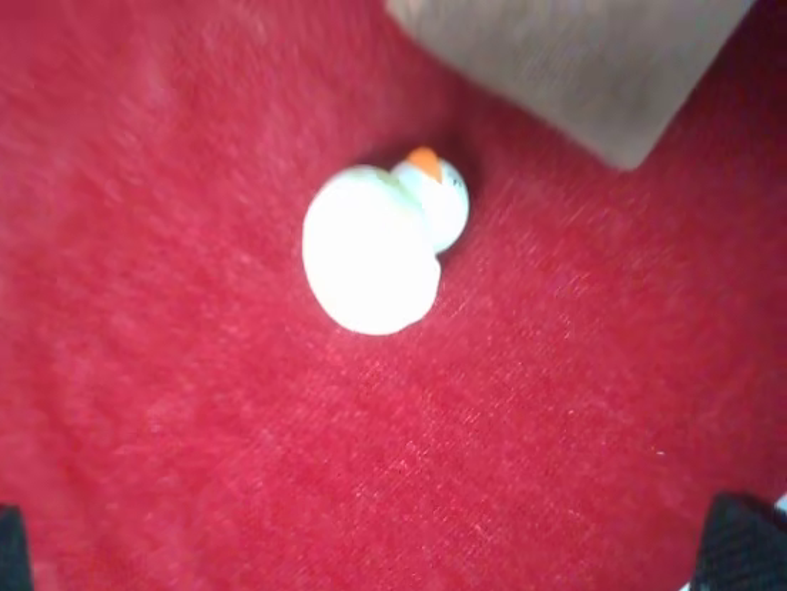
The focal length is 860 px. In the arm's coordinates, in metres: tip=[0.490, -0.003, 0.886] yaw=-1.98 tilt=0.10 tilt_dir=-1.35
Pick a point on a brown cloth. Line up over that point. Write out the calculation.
Brown cloth: at (605, 67)
Spot straight below the gripper: (309, 291)
Offset right in the image: about 0.082 m
Offset up in the image: about 0.060 m
Image right, in the arm's axes = (cos(yaw), sin(yaw)) = (cos(-1.98), sin(-1.98)) = (-0.398, -0.917)
Image up, in the arm's axes = (-sin(yaw), cos(yaw)) = (0.917, -0.398)
Move = offset right * image right + offset up * image up = 0.082 * (-0.398, -0.917) + 0.060 * (0.917, -0.398) = (0.022, -0.099) m
Goal = tip + move = (0.490, -0.003) + (0.022, -0.099) = (0.512, -0.102) m
Length of the move = sqrt(0.022^2 + (-0.099)^2) = 0.101 m
Lined up already (within 0.02 m)? 0.101 >= 0.02, so no
